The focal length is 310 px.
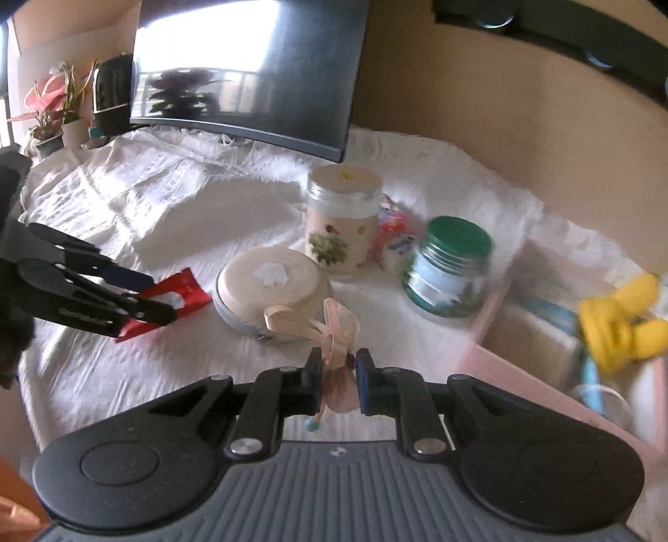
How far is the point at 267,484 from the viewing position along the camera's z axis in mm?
45

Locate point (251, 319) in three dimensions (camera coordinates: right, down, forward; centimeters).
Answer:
(-6.8, 3.0, 23.7)

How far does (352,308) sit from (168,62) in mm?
654

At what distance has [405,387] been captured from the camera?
0.272 feet

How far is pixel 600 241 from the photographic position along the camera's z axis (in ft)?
1.009

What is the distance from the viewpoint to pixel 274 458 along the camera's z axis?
0.053m

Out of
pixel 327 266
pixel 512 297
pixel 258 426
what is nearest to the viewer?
pixel 258 426

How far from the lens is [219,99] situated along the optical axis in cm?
44.4

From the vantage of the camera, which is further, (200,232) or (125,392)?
(200,232)

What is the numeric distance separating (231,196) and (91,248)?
0.739ft

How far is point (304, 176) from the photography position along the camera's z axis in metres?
0.455

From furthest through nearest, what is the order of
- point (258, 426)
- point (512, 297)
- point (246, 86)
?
point (246, 86)
point (512, 297)
point (258, 426)

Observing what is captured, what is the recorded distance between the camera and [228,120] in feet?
1.481

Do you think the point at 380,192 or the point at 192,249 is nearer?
the point at 380,192

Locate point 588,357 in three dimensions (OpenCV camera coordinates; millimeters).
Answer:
(218, 67, 200)

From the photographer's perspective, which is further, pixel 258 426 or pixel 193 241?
pixel 193 241

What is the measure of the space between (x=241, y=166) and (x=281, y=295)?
35.5cm

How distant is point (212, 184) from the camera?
0.388 metres

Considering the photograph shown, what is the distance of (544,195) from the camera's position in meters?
0.348

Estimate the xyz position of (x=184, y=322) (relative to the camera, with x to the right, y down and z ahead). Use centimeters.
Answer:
(-14.0, 3.7, 25.9)

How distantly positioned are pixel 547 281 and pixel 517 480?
1.054 ft

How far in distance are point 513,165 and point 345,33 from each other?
27.9 centimetres

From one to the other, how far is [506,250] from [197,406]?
1.284ft
